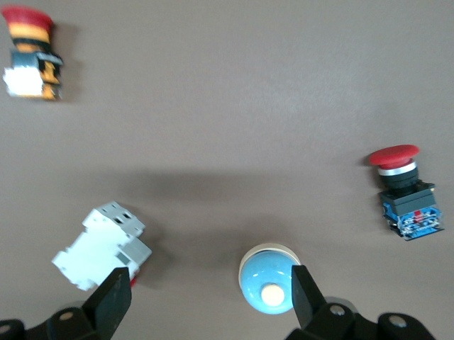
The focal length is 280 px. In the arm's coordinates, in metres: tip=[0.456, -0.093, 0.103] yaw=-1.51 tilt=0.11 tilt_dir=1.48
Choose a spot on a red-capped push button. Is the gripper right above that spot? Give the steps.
Red-capped push button: at (393, 157)
Where the gripper would land: (229, 218)
Offset right in the picture: about 0.140 m
Offset up in the picture: about 0.063 m
Picture right, in the arm's axes = (cos(yaw), sin(yaw)) = (cos(-1.51), sin(-1.51)) = (0.061, -0.998)
Picture up, in the arm's axes = (-sin(yaw), cos(yaw)) = (0.998, 0.061)
Move = offset right * picture right + offset up * picture up = 0.140 * (0.061, -0.998) + 0.063 * (0.998, 0.061) = (0.071, -0.136) m
Target = tip + move = (0.456, -0.093) + (0.071, -0.136) = (0.527, -0.229) m
Distance to move = sqrt(0.071^2 + (-0.136)^2) = 0.153 m
Lined up (within 0.02 m)? 0.153 >= 0.02, so no
